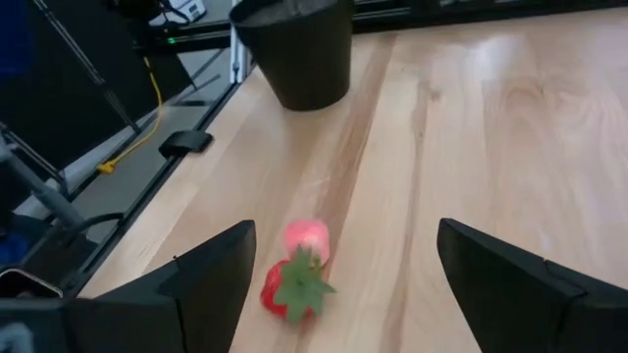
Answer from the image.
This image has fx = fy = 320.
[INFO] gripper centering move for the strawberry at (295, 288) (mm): 21 left and 59 down
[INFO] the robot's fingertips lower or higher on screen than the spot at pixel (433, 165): lower
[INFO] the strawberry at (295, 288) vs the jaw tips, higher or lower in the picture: lower
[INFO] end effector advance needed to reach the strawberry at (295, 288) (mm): 42
